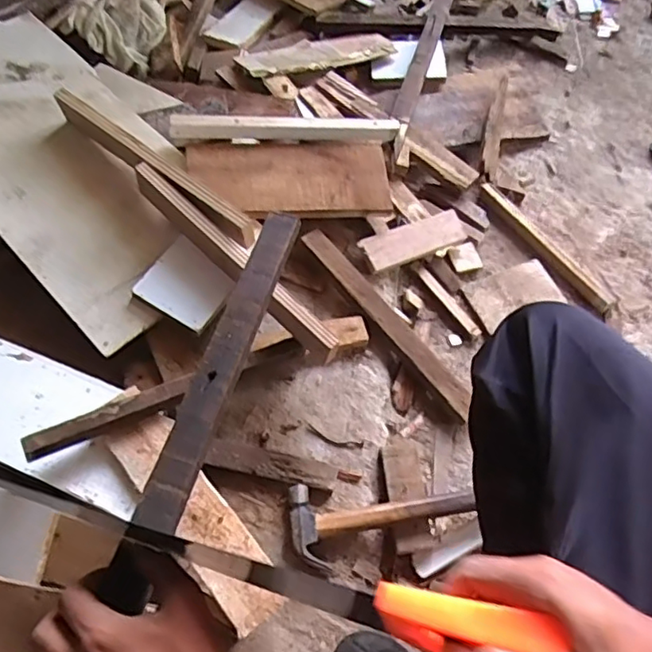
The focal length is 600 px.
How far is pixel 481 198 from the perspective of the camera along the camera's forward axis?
3.169 ft

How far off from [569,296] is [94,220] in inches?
26.83

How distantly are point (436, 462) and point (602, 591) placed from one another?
440 millimetres

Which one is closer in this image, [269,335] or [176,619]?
[176,619]

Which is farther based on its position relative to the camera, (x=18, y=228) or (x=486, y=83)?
(x=486, y=83)

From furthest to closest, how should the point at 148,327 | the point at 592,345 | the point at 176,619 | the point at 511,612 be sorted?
the point at 148,327 → the point at 592,345 → the point at 176,619 → the point at 511,612

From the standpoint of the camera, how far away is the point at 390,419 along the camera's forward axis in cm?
76.8

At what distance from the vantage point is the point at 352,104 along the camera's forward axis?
100.1cm

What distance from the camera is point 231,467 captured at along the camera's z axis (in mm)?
696

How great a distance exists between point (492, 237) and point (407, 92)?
0.30m

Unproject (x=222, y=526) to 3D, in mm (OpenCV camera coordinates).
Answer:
(-107, 207, 620)

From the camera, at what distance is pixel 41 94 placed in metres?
0.87

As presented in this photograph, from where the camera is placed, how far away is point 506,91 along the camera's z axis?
3.530ft

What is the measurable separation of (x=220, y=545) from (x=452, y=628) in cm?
34.9

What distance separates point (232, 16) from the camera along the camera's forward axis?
44.78 inches

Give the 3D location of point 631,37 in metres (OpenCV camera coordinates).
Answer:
(0.626, -0.590, 1.233)

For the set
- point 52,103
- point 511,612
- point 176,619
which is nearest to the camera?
point 511,612

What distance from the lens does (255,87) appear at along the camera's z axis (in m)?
1.00

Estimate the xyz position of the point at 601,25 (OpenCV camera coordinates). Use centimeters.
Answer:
(56.6, -61.7, 123.7)

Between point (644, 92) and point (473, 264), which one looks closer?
point (473, 264)

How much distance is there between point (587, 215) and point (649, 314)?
0.19 m

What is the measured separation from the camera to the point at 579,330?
0.55 meters

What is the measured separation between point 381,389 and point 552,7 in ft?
3.29
